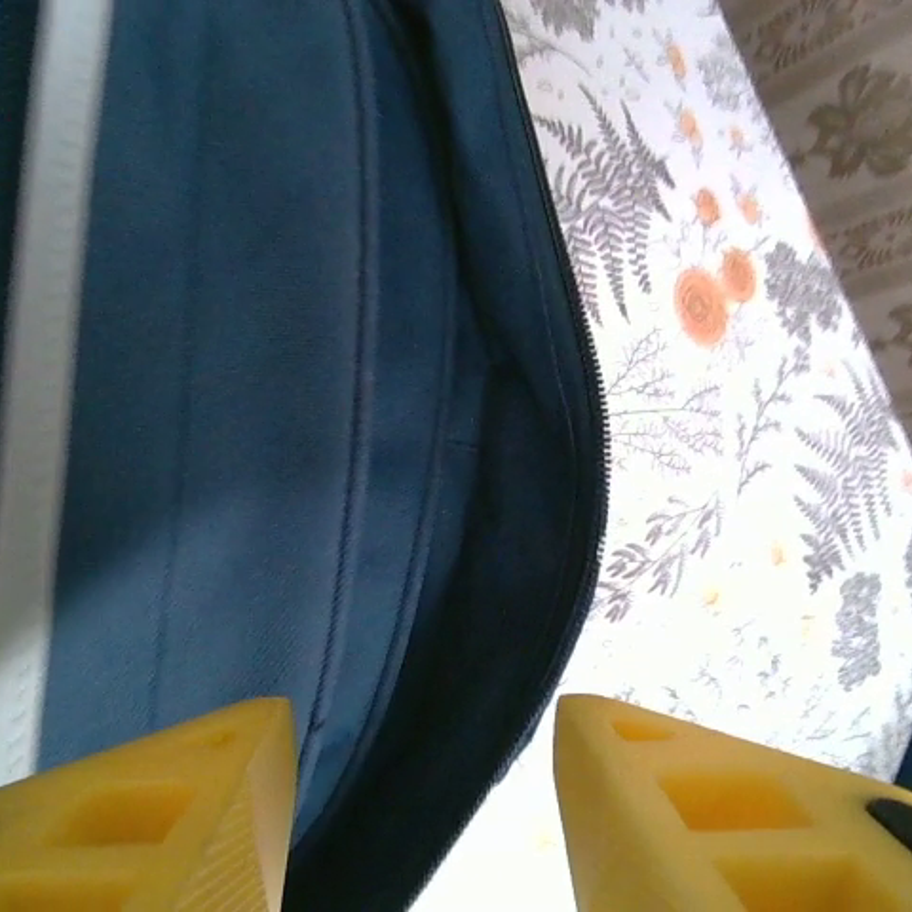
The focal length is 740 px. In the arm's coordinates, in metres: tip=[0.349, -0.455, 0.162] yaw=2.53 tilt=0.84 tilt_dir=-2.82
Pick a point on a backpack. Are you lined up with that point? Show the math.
Backpack: pixel (179, 379)
Spot straight below the gripper: (245, 684)
Error right in the image ≈ -0.019 m
Error up in the image ≈ 0.057 m
Image right, in the arm's axes = (cos(yaw), sin(yaw)) = (cos(2.53), sin(2.53)) = (-0.819, 0.574)
Image up, in the arm's axes = (-sin(yaw), cos(yaw)) = (-0.574, -0.819)
Move = error right · image right + error up · image up = -0.019 · (-0.819, 0.574) + 0.057 · (-0.574, -0.819) = (-0.017, -0.058) m
Goal = tip + move = (0.349, -0.455) + (-0.017, -0.058) = (0.332, -0.513) m
Length of the move = √((-0.017)² + (-0.058)²) = 0.060 m
Lined up (within 0.02 m)? 0.060 ≥ 0.02, so no
